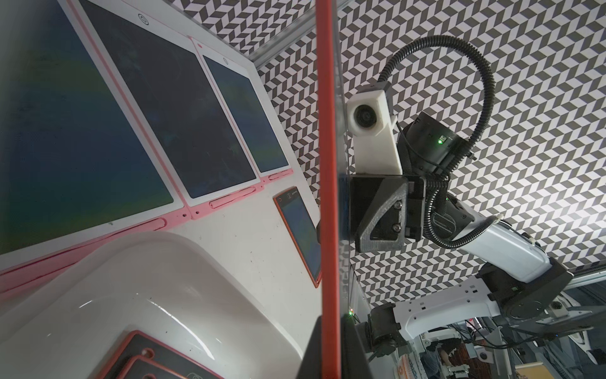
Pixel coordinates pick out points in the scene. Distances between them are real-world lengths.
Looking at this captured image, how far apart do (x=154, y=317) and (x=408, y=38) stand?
788 mm

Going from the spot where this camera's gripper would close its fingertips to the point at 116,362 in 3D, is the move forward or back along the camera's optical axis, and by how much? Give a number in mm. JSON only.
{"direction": "forward", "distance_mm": 64}

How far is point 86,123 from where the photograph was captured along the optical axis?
0.196 metres

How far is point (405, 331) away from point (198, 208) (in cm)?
44.0

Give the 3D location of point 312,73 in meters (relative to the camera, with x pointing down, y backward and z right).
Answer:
(-0.383, -0.681, -0.013)

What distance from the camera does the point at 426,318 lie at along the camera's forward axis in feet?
1.382

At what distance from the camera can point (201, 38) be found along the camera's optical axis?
0.438 m

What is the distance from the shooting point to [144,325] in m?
0.187

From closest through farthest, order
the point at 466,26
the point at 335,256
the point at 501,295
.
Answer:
1. the point at 335,256
2. the point at 501,295
3. the point at 466,26

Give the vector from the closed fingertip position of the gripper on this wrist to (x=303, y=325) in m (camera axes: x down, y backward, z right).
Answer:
(0.171, -0.308, -0.026)

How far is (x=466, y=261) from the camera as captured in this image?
749 millimetres

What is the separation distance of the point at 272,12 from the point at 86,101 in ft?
1.728

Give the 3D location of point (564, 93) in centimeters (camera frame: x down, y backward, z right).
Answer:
(-27.2, -56.7, 66.1)

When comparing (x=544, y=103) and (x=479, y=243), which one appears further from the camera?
(x=544, y=103)

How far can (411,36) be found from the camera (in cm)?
60.1

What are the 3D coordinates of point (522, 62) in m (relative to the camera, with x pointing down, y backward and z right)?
(-0.350, -0.569, 0.551)

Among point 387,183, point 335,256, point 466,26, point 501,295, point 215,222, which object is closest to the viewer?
point 335,256

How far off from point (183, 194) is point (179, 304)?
124 mm

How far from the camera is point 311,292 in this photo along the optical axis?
48.1cm

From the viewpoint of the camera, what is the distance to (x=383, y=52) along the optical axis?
627mm

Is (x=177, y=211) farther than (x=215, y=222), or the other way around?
(x=215, y=222)

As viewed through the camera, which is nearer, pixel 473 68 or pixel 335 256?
pixel 335 256

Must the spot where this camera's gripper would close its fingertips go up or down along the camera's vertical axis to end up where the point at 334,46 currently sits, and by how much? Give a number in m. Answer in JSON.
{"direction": "up", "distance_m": 0.092}

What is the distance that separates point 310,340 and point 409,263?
0.826 meters

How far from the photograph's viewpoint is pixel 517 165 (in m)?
0.625

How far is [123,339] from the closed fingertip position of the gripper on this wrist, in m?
0.183

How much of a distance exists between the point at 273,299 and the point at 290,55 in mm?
668
